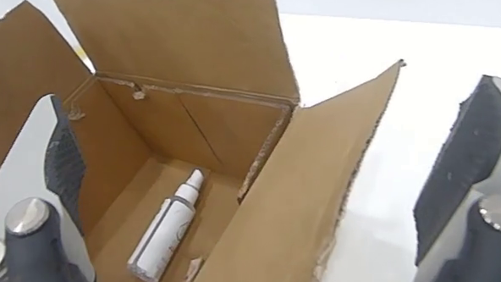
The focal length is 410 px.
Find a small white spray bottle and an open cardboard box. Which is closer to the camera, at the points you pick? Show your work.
Small white spray bottle: at (168, 230), depth ≈ 46.1 cm
Open cardboard box: at (178, 48), depth ≈ 40.2 cm
Depths: 40.2 < 46.1
Closer: open cardboard box
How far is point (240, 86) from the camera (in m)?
0.38
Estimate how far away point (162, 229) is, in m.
0.46
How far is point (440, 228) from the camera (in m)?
0.08
